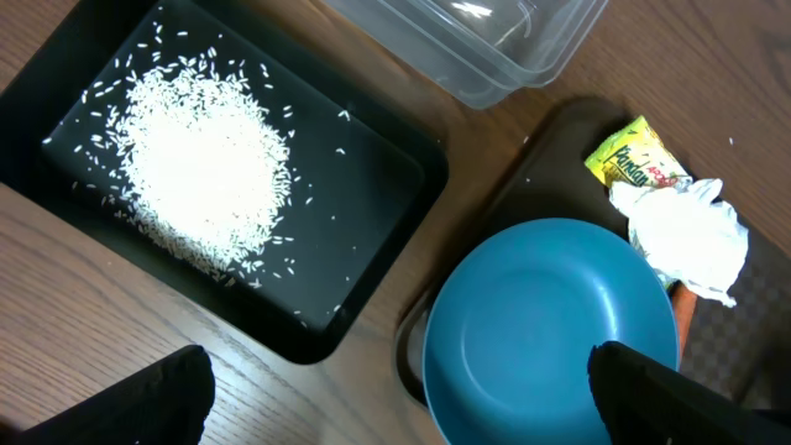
**With col = 1 - int(2 * x / width), which index would the blue plate at (x=553, y=291) get, column 0 or column 1?**
column 0

**Does dragging the blue plate at (x=553, y=291) leftward take it away from the middle of the image?**
no

